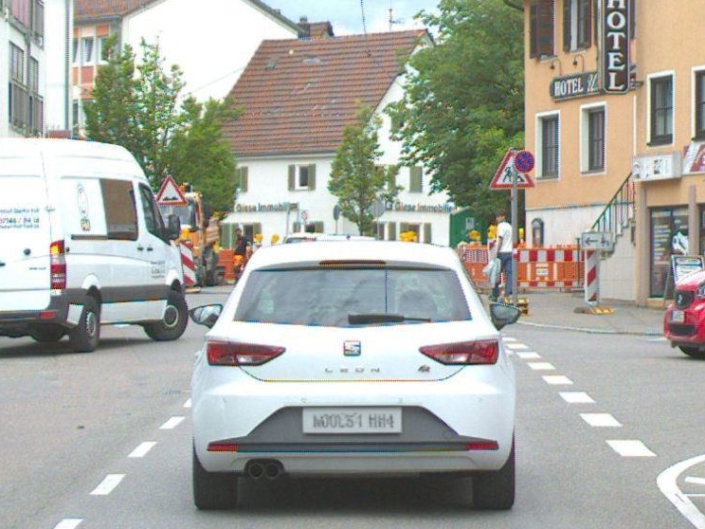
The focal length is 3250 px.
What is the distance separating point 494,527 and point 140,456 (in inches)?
211

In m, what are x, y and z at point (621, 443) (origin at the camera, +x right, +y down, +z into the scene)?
(1.90, 1.25, 22.92)

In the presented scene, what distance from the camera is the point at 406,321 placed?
53.8 ft

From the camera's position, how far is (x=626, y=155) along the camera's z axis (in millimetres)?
73871

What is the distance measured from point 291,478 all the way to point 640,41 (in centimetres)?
4676

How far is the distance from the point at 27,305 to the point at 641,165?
3467cm

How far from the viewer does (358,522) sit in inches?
659

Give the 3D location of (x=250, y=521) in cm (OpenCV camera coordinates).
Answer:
(-53, 133, 1694)

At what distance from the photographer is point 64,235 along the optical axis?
128ft

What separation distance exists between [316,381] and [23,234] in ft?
75.4

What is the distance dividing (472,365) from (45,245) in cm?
2297

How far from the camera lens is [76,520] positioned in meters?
16.9

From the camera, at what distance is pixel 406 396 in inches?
642

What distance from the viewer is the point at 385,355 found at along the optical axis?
53.5 feet

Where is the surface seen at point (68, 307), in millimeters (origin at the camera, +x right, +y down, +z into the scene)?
(-3389, 515, 38799)

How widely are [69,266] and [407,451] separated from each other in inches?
903

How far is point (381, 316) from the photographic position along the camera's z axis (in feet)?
53.9

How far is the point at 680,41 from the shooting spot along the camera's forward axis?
205ft
